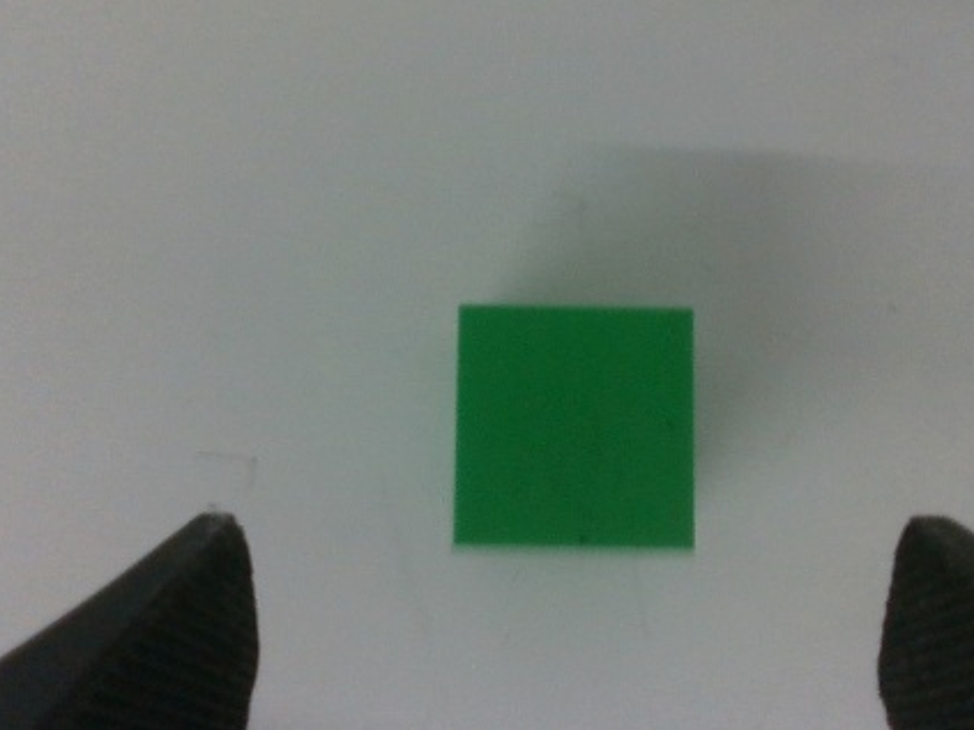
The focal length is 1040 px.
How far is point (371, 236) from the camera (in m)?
0.264
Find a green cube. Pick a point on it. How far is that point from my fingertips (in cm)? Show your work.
Where the fingertips would meet: pixel (567, 600), depth ≈ 11.9 cm
Green cube: pixel (574, 427), depth ≈ 21.5 cm
Forward = object depth − fingertip depth = 21.5 − 11.9 = 9.6 cm
Right of the fingertips ≈ 0.7 cm
Down from the fingertips ≈ -1.0 cm
Total distance = √(forward² + right² + down²) = √(9.6² + 0.7² + (-1.0)²) = 9.7 cm
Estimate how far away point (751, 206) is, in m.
0.268
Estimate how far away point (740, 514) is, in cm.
26.1
